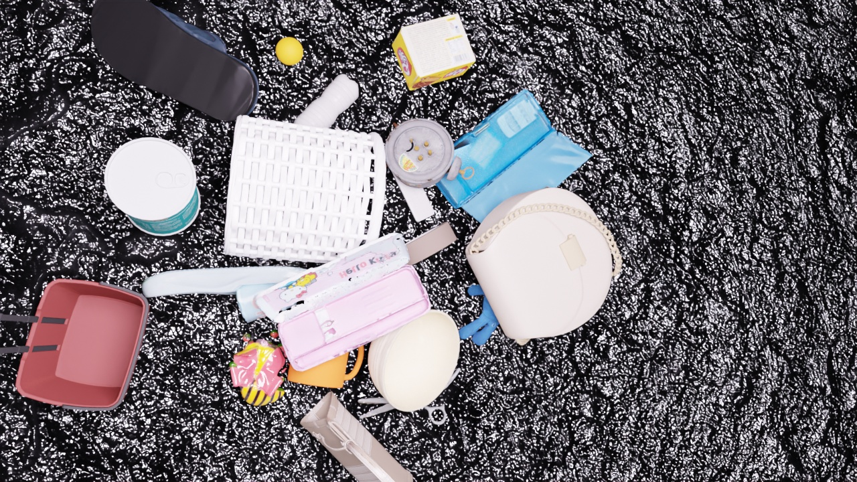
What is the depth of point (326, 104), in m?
0.903
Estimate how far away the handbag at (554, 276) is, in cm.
92.5
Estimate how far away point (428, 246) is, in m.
0.910
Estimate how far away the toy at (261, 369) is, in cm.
85.7
